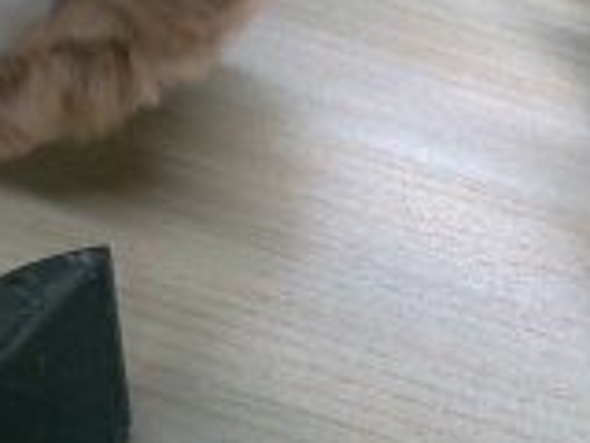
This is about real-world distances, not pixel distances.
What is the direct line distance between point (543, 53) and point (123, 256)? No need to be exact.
roughly 72 millimetres

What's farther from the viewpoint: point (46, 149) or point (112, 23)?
point (46, 149)

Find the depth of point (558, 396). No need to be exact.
roughly 100 millimetres

